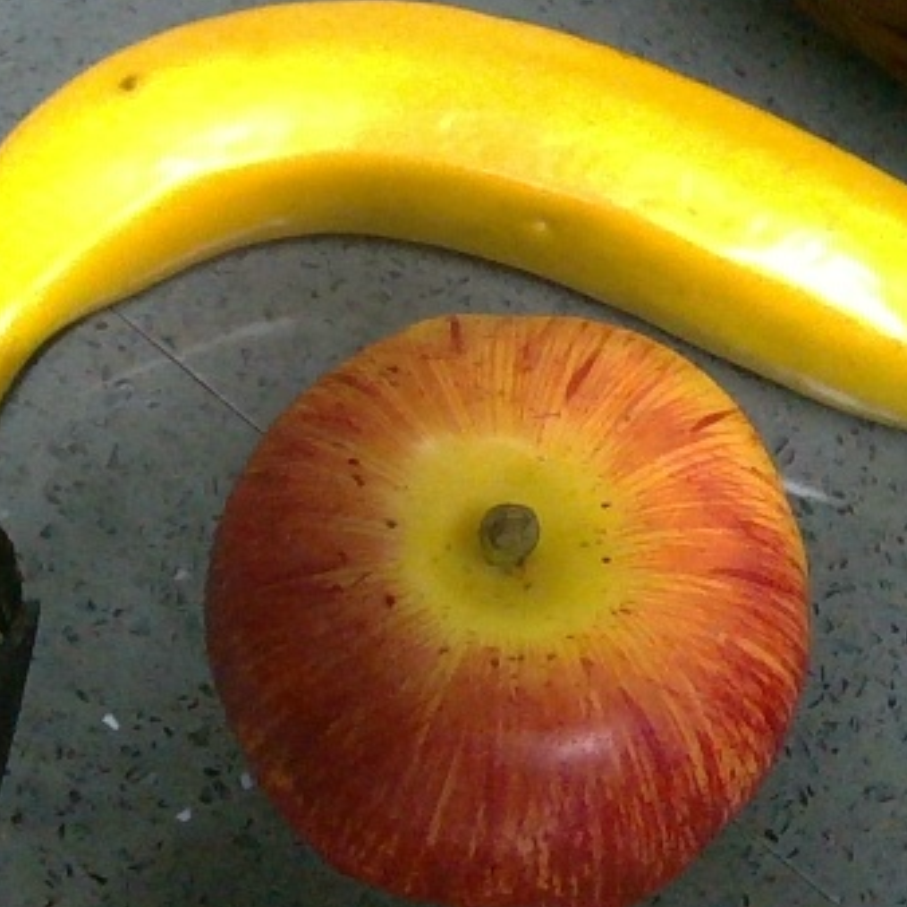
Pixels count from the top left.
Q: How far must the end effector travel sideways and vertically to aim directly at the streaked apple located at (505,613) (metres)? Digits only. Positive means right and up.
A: (+0.006, -0.007)
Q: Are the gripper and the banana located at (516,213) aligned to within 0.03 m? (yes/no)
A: yes
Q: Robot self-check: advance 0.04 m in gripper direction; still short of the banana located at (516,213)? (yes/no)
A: yes
